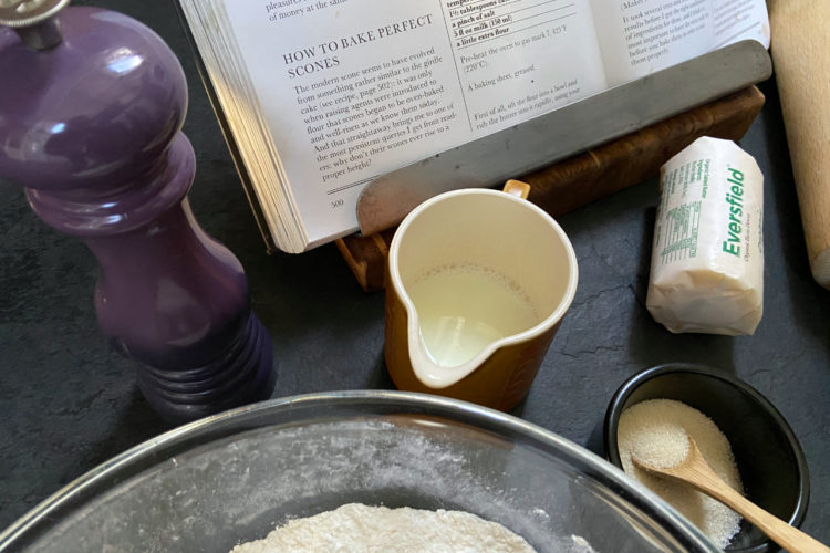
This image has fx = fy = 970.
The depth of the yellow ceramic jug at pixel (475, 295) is 49.9 centimetres.
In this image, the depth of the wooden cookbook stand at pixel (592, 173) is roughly 53.2 centimetres.
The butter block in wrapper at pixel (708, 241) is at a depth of 48.8 centimetres.
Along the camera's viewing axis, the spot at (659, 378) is 46.7 centimetres out.
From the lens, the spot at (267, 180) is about 48.6 centimetres away.
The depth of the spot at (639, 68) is 55.5 centimetres.
